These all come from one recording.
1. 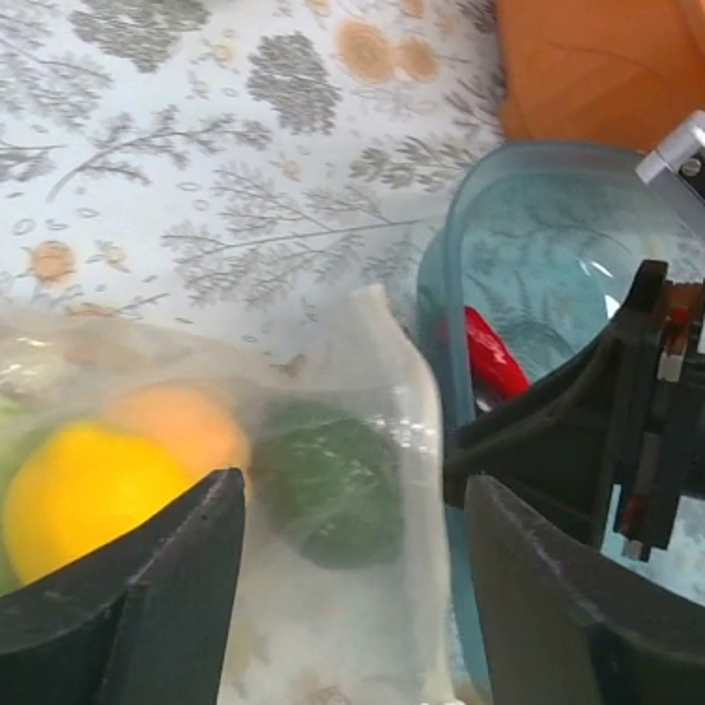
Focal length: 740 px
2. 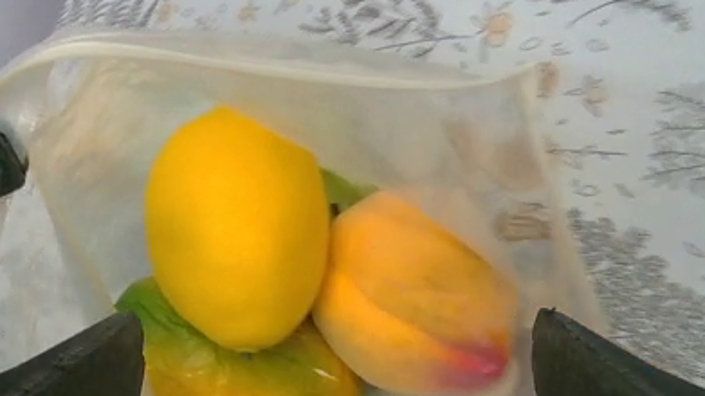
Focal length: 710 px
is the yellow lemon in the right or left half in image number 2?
Left
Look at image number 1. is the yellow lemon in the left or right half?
Left
